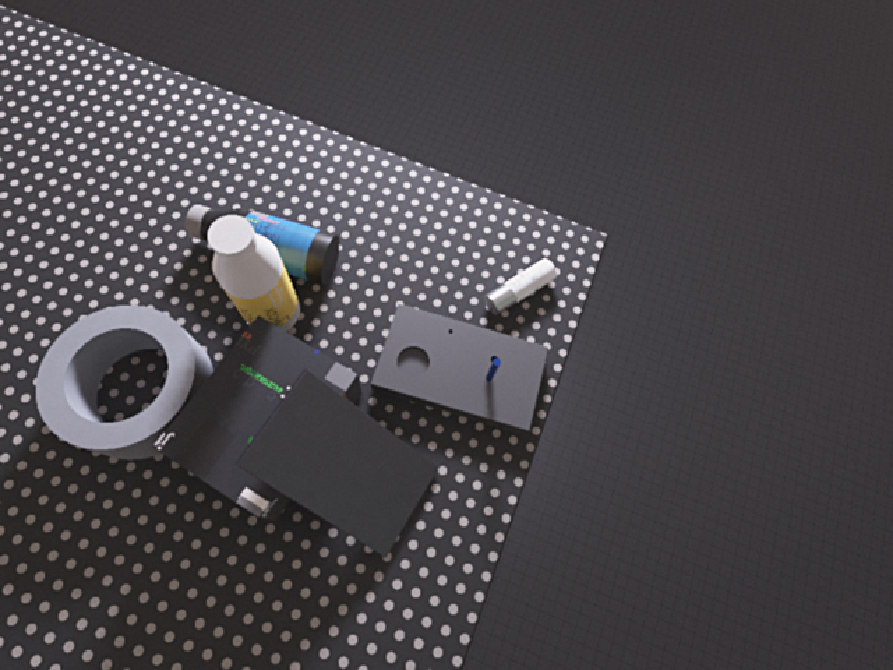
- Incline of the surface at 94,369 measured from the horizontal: 90 degrees
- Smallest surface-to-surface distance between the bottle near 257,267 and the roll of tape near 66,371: 4.3 cm
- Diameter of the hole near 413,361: 2.8 cm
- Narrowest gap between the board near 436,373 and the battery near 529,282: 2.1 cm
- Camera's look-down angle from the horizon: 68 degrees
